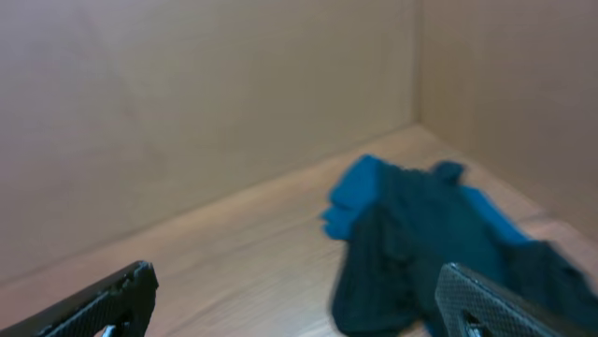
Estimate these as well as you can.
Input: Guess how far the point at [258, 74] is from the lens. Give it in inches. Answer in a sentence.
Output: The camera is separated from the point at [258, 74] by 24.5 in.
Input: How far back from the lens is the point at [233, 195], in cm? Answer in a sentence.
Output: Relative to the camera, the point at [233, 195] sits at a depth of 75.8 cm.
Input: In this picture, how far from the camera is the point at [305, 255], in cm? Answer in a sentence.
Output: The distance between the lens and the point at [305, 255] is 59.1 cm.
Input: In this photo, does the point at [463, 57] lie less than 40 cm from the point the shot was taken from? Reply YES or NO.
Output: NO
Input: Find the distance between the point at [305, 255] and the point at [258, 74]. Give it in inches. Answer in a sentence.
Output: The distance from the point at [305, 255] to the point at [258, 74] is 14.8 in.
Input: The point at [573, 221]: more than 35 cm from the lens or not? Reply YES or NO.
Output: YES
